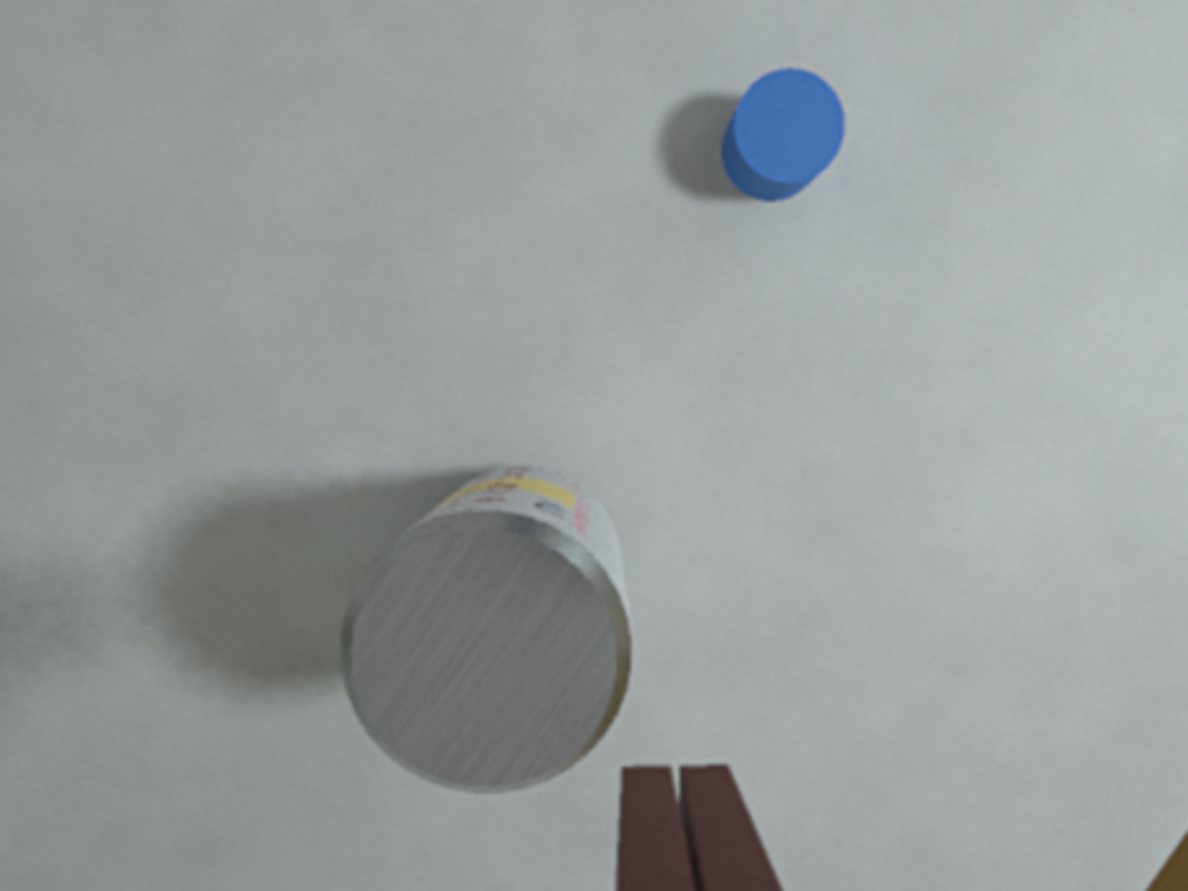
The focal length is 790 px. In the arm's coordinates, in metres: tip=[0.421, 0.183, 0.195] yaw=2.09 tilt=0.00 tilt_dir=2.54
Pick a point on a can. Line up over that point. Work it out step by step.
Can: pixel (492, 635)
Where the gripper would land: (627, 538)
Gap right in the picture ≈ -0.037 m
Gap up in the picture ≈ -0.002 m
Picture right, in the arm's axes = (cos(yaw), sin(yaw)) = (cos(2.09), sin(2.09)) = (-0.496, 0.868)
Picture up, in the arm's axes = (-sin(yaw), cos(yaw)) = (-0.868, -0.496)
Move = gap right · picture right + gap up · picture up = -0.037 · (-0.496, 0.868) + (-0.002) · (-0.868, -0.496) = (0.020, -0.031) m
Goal = tip + move = (0.421, 0.183) + (0.020, -0.031) = (0.441, 0.152) m
Distance to move = √(0.020² + (-0.031)²) = 0.037 m
Lined up before moving (within 0.02 m)? 0.037 ≥ 0.02, so no
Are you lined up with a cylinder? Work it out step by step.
Cylinder: pixel (782, 133)
Where the gripper would land: (627, 538)
Gap right in the picture ≈ 0.053 m
Gap up in the picture ≈ 0.143 m
Picture right, in the arm's axes = (cos(yaw), sin(yaw)) = (cos(2.09), sin(2.09)) = (-0.496, 0.868)
Picture up, in the arm's axes = (-sin(yaw), cos(yaw)) = (-0.868, -0.496)
Move = gap right · picture right + gap up · picture up = 0.053 · (-0.496, 0.868) + 0.143 · (-0.868, -0.496) = (-0.150, -0.025) m
Goal = tip + move = (0.421, 0.183) + (-0.150, -0.025) = (0.271, 0.158) m
Distance to move = √((-0.150)² + (-0.025)²) = 0.152 m
Lined up (within 0.02 m)? 0.152 ≥ 0.02, so no
